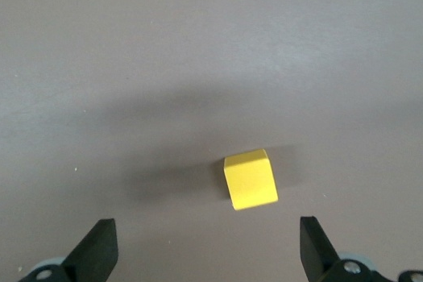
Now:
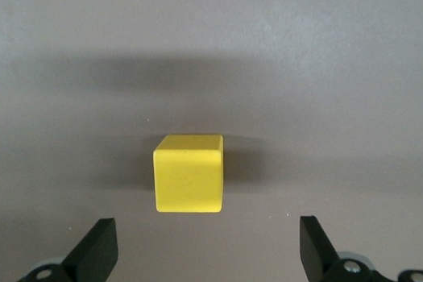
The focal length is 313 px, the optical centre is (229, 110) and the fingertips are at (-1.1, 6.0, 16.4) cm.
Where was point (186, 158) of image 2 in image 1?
[247, 168]
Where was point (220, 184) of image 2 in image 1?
[273, 182]
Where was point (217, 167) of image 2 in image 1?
[269, 170]
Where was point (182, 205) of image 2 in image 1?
[250, 202]
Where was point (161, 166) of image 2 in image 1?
[231, 177]
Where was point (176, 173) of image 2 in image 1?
[242, 180]
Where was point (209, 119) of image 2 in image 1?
[250, 138]
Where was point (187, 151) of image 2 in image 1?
[246, 163]
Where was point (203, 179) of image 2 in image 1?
[261, 180]
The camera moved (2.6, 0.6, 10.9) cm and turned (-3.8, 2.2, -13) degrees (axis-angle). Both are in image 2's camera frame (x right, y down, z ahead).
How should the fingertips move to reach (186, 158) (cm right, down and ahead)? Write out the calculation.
In image 1: (247, 168)
Lens distortion: small
With the camera's turn undone = (247, 168) rotated by (3.8, -2.2, 13) degrees = (224, 148)
Shift in x = 224 − 186 = 38 px
Pixels from centre = 224 − 229 = -5 px
Depth = (focal length × move right − pixels from centre × move ahead) / shift = (313 × 2.6 − (-5) × 10.9) / 38 = (813.8 − (-54.5)) / 38 = 868.3 / 38 = 22.8 cm
Right of the camera = (x − centre x) × depth / focal length = (186 − 229) × 22.8 / 313 = -3.1 cm
Down from the camera = (y − centre y) × depth / focal length = (158 − 110) × 22.8 / 313 = 3.5 cm
Offset = (right, down, depth) − fingertips = (-3.1, 3.5, 22.8) − (-1.1, 6.0, 16.4) = (-2.0, -2.5, 6.4) cm
Would closing now pinch that exact spot? no
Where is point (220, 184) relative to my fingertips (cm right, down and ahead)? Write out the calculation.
In image 1: (273, 182)
Lens distortion: small
With the camera's turn undone = (273, 182) rotated by (3.8, -2.2, 13) degrees = (246, 167)
Shift in x = 246 − 220 = 26 px
Pixels from centre = 246 − 229 = 17 px
Depth = (focal length × move right − pixels from centre × move ahead) / shift = (313 × 2.6 − 17 × 10.9) / 26 = (813.8 − 185.3) / 26 = 628.5 / 26 = 24.2 cm
Right of the camera = (x − centre x) × depth / focal length = (220 − 229) × 24.2 / 313 = -0.7 cm
Down from the camera = (y − centre y) × depth / focal length = (184 − 110) × 24.2 / 313 = 5.7 cm
Offset = (right, down, depth) − fingertips = (-0.7, 5.7, 24.2) − (-1.1, 6.0, 16.4) = (0.4, -0.3, 7.8) cm
Would closing now pinch that exact spot? no
